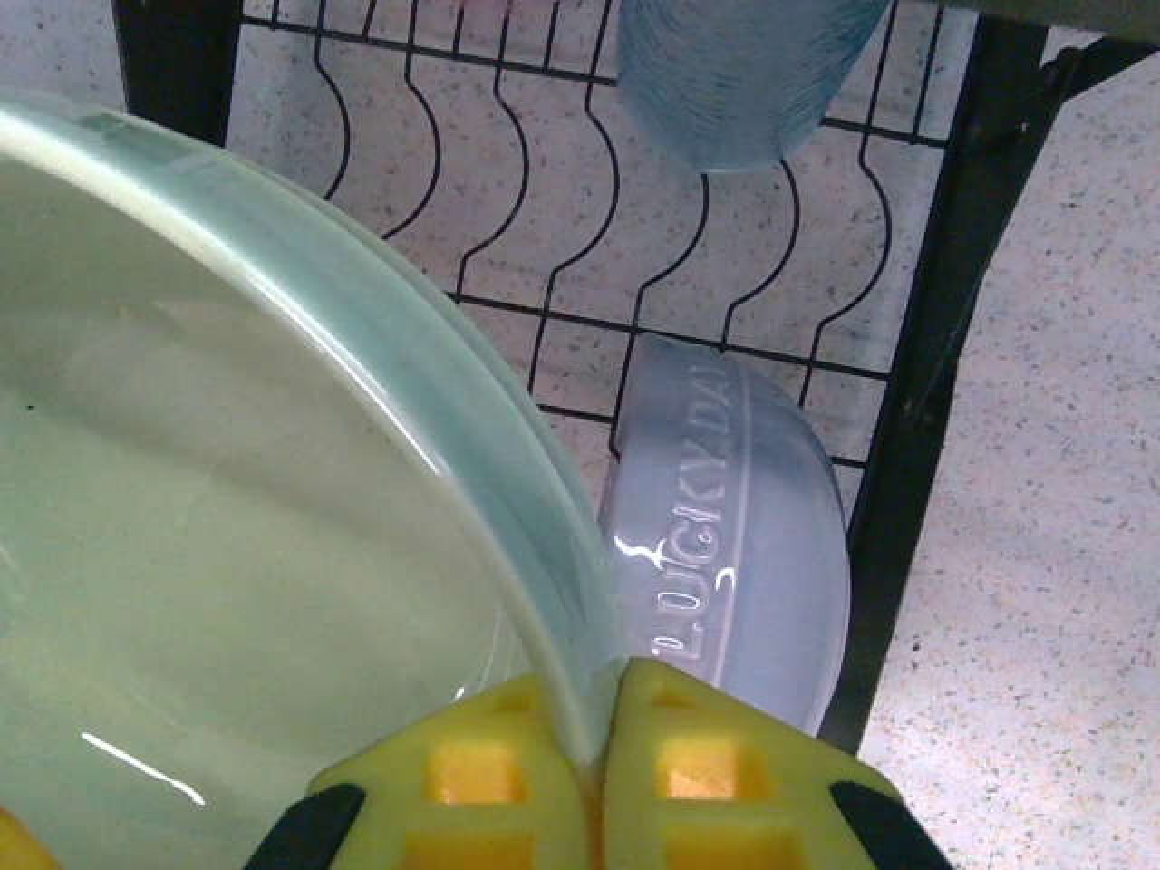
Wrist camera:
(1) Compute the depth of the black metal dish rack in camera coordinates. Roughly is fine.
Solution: 238 mm
